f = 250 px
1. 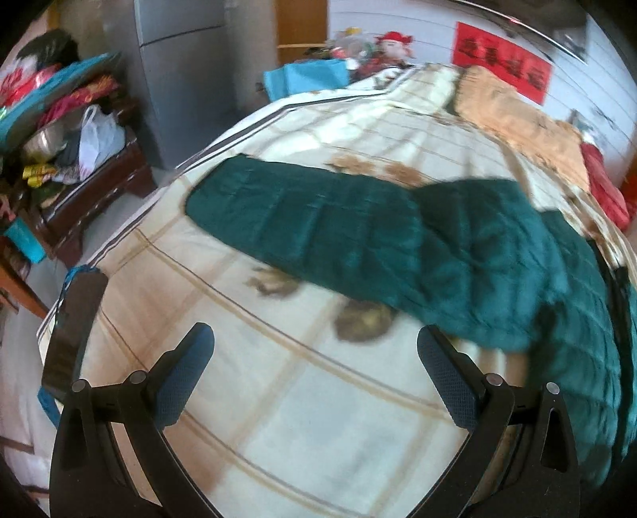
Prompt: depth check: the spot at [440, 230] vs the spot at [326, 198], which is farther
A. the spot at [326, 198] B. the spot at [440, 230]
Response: A

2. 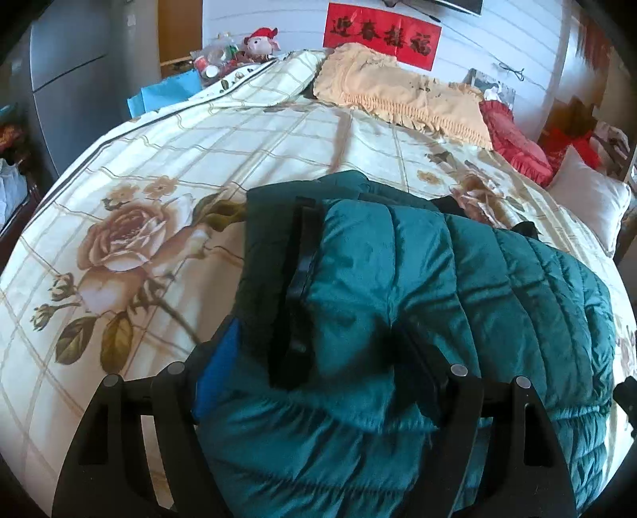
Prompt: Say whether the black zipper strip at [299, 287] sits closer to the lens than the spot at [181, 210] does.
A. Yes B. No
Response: A

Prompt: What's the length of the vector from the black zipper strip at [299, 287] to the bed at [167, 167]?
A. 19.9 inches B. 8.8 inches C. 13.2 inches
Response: C

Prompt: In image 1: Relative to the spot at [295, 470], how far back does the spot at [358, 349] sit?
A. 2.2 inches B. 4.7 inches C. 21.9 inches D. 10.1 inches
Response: A

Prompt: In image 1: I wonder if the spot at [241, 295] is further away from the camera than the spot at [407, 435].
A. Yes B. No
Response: A

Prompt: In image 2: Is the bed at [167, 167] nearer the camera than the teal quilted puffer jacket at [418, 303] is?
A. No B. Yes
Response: A

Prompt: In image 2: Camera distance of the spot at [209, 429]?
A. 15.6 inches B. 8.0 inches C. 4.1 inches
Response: C

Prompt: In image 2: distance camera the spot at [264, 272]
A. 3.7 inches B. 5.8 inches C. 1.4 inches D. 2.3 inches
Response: B

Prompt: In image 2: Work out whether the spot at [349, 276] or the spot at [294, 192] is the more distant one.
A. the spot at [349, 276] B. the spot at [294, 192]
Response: B

